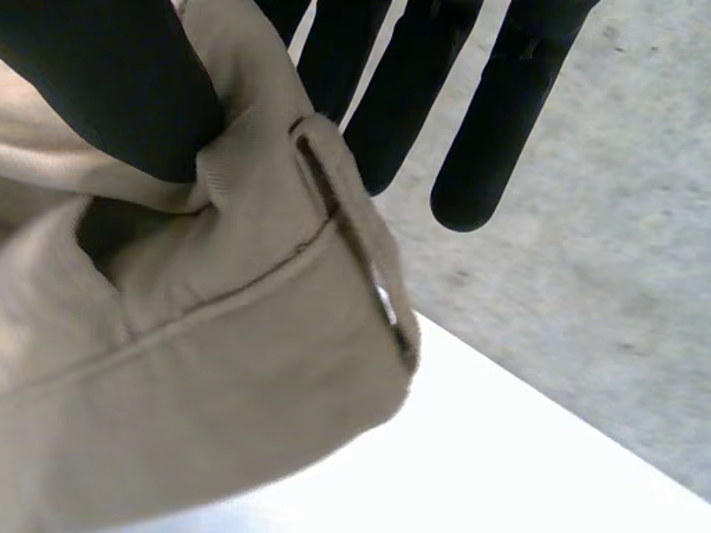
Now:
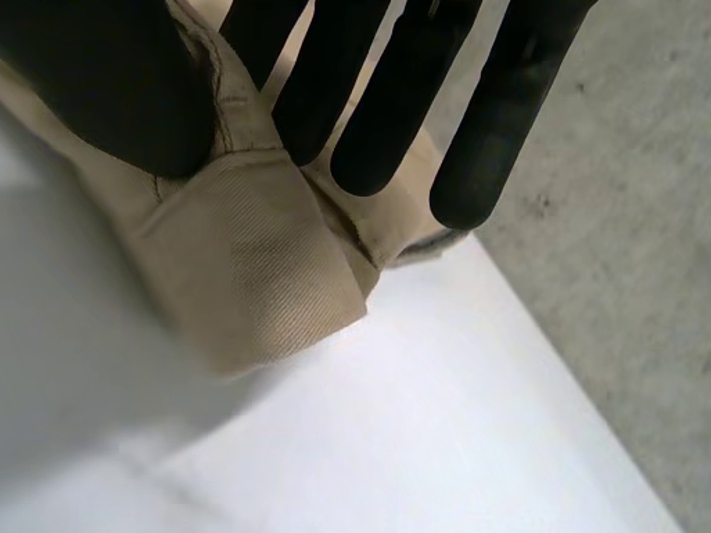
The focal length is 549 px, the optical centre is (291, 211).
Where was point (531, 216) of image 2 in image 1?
[456, 287]
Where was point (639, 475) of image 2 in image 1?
[616, 445]
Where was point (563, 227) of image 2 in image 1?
[481, 286]
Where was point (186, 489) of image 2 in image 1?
out of view
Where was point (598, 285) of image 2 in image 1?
[524, 319]
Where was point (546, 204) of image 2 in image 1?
[462, 274]
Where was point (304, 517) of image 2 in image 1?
out of view
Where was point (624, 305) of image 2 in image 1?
[548, 326]
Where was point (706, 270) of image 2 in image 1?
[588, 282]
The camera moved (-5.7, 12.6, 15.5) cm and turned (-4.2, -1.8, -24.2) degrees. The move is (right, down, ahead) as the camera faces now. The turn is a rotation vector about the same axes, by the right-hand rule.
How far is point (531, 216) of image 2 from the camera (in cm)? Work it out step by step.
In image 1: (456, 287)
Lens distortion: small
With the camera's turn undone = (456, 287) rotated by (4.2, 1.8, 24.2) degrees = (435, 312)
Disparity in x = 435 - 531 = -96 px
Pixels from centre = 435 - 291 = 144 px
Depth = (focal length * move right - pixels from centre * move ahead) / disparity = (549 * (-5.7) - 144 * 15.5) / (-96) = (-3129.3 - 2232) / (-96) = -5361.3 / (-96) = 55.8 cm
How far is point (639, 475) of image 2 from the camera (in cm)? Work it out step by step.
In image 1: (616, 445)
Lens distortion: small
With the camera's turn undone = (616, 445) rotated by (4.2, 1.8, 24.2) degrees = (512, 515)
Disparity in x = 512 - 639 = -127 px
Pixels from centre = 512 - 291 = 221 px
Depth = (focal length * move right - pixels from centre * move ahead) / disparity = (549 * (-5.7) - 221 * 15.5) / (-127) = (-3129.3 - 3425.5) / (-127) = -6554.8 / (-127) = 51.6 cm
